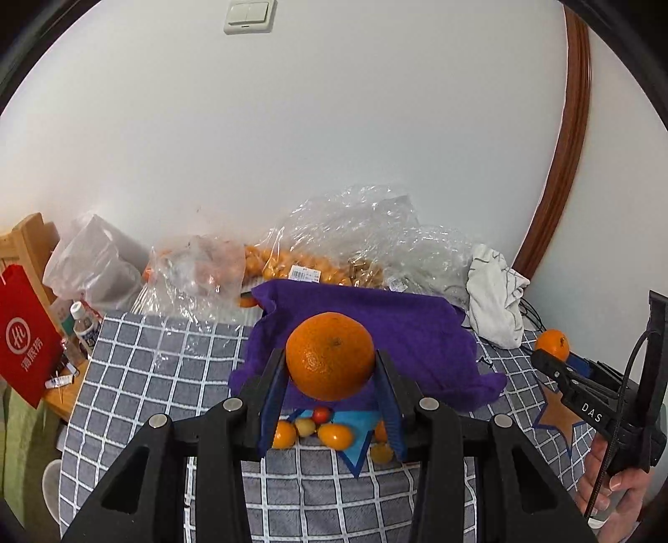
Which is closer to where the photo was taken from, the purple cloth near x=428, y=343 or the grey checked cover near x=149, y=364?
grey checked cover

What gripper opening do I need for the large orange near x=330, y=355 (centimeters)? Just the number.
3.8

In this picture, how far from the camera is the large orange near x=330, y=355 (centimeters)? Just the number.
10.2

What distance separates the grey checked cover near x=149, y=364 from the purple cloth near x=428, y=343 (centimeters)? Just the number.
44.3

